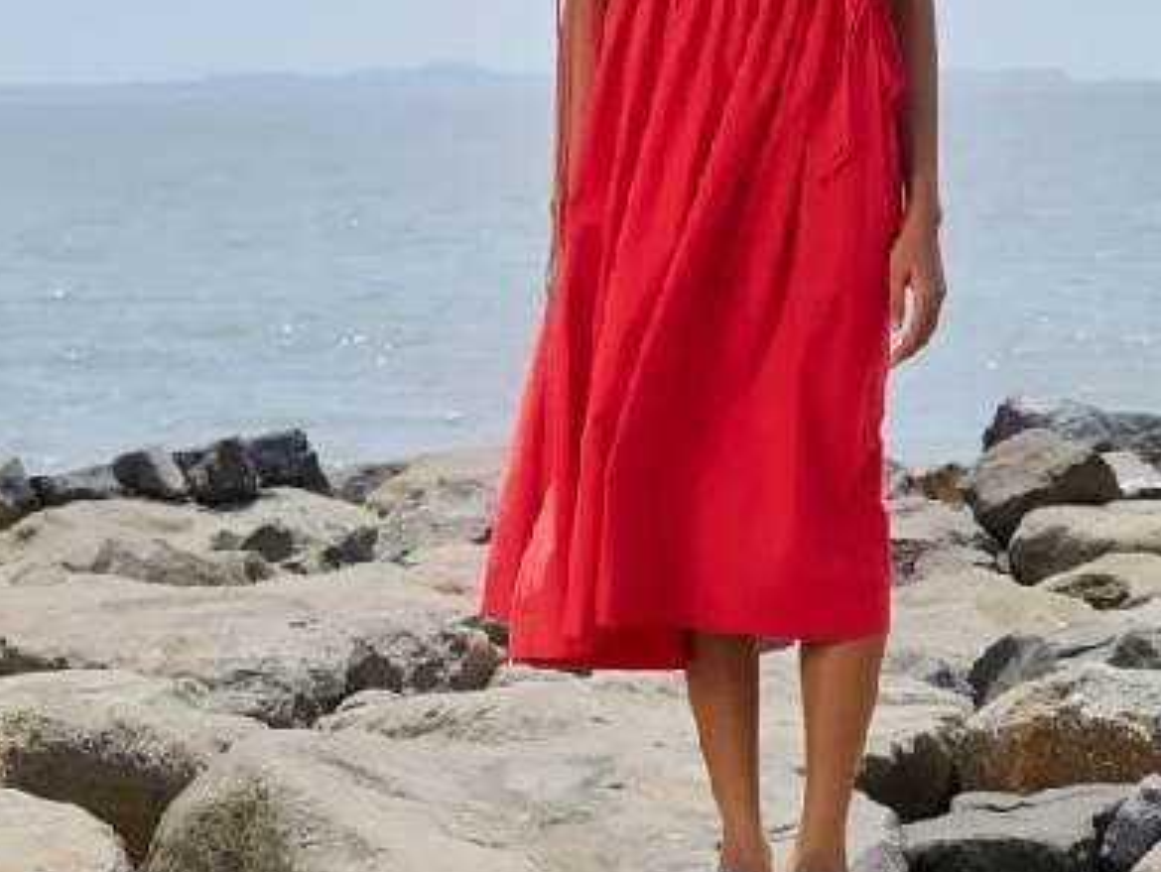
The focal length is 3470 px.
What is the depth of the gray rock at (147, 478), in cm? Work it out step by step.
Opposite edges: (112, 475), (184, 475)
Real size ≈ 32.7 cm
Size in the image = 184 - 112 = 72 px
Distance = focal length · real size / size in the image = 3470 · 32.7 / 72 = 1576.0 cm
